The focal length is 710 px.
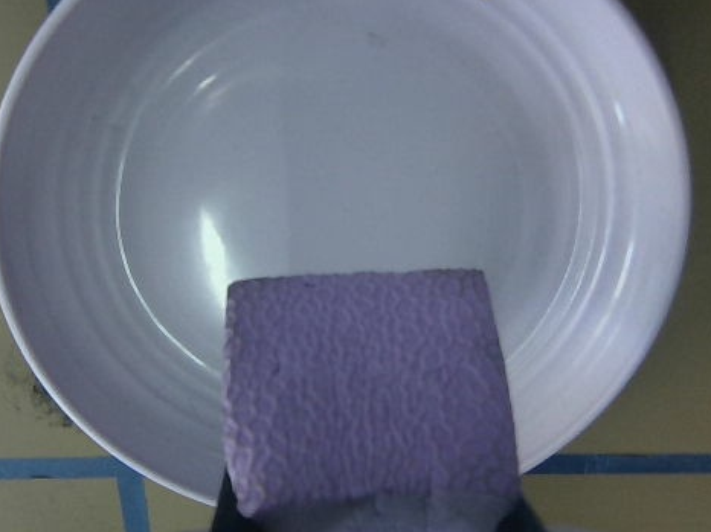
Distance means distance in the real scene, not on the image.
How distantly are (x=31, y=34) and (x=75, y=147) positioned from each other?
0.04 metres

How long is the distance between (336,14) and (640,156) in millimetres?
95

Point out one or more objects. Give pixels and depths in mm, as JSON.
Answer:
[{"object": "purple block", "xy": [365, 390], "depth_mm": 140}, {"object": "plate", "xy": [321, 102], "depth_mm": 205}]

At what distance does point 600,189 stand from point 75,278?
0.16m

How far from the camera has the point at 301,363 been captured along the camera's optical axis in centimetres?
14.5

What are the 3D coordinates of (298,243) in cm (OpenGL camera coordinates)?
(-1.8, 0.7, -22.5)

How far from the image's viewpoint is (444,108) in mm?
209

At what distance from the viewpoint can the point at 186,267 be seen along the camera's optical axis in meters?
0.23

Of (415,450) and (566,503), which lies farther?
(566,503)

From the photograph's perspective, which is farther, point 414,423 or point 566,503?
point 566,503

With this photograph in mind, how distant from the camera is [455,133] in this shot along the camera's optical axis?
21.3cm

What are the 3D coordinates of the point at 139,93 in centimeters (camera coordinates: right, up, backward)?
(-6.1, 4.9, -19.5)

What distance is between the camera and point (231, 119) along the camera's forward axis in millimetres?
205

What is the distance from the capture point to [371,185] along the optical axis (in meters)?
0.22

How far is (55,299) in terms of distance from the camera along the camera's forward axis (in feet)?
0.69

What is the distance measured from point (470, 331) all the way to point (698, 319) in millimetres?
140

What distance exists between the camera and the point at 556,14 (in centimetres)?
18.7
